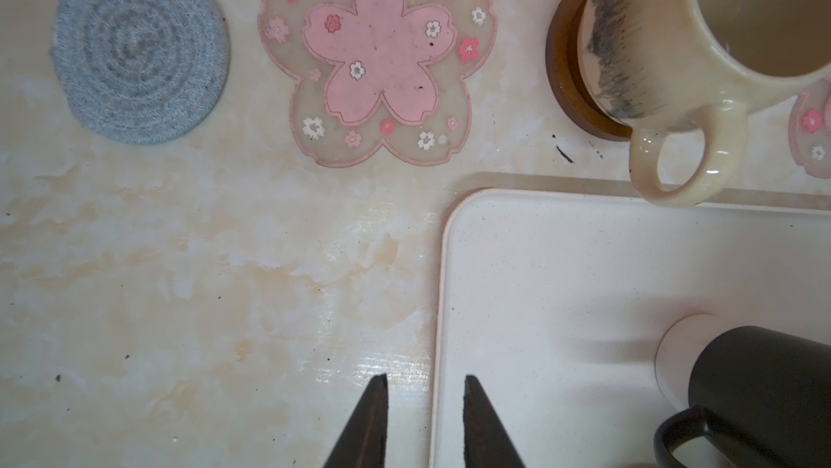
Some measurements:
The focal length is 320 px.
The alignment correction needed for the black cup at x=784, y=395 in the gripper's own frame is 17 centimeters to the right and 5 centimeters down.
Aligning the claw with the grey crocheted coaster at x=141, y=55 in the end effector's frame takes 18 centimeters to the left and 8 centimeters up.
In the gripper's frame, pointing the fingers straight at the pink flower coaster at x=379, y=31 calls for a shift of 3 centimeters to the left and 9 centimeters up.
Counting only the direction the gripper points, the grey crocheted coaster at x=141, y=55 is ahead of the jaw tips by 16 centimeters.
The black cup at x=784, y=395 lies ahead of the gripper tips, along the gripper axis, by 3 centimeters.
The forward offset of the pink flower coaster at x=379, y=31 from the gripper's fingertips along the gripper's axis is 18 centimeters.
